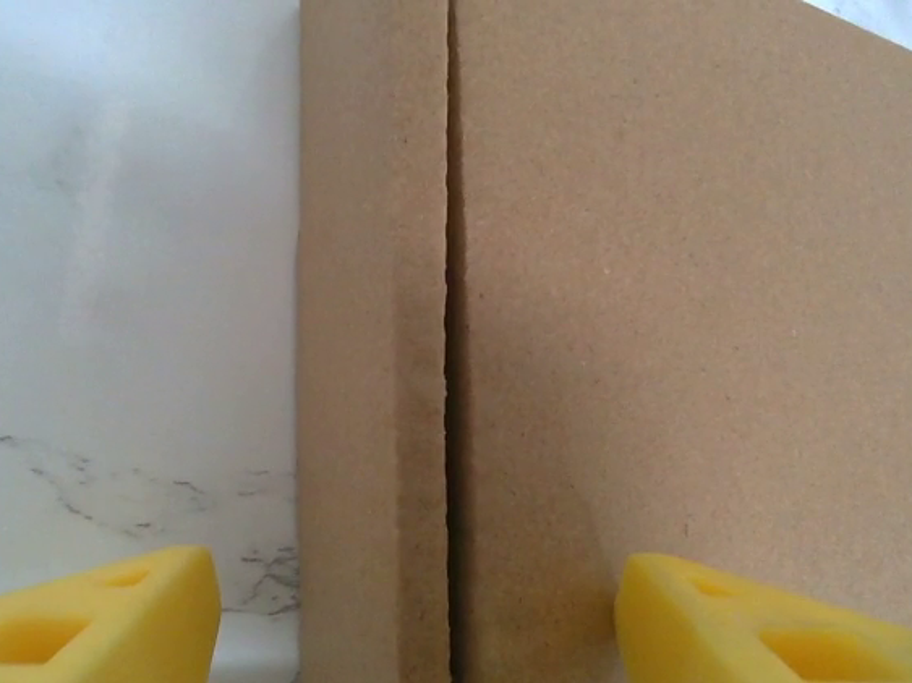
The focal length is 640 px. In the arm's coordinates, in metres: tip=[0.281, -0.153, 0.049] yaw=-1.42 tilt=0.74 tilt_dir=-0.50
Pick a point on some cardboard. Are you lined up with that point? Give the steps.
Cardboard: at (375, 57)
Spot straight below the gripper: (420, 583)
Error right in the picture: about -0.009 m
Error up in the picture: about 0.079 m
Picture right, in the arm's axes = (cos(yaw), sin(yaw)) = (cos(-1.42), sin(-1.42)) = (0.150, -0.989)
Picture up, in the arm's axes = (-sin(yaw), cos(yaw)) = (0.989, 0.150)
Move = error right * picture right + error up * picture up = -0.009 * (0.150, -0.989) + 0.079 * (0.989, 0.150) = (0.077, 0.021) m
Target = tip + move = (0.281, -0.153) + (0.077, 0.021) = (0.358, -0.132) m
Length of the move = sqrt(0.077^2 + 0.021^2) = 0.080 m
Lined up (within 0.02 m)? 0.080 >= 0.02, so no
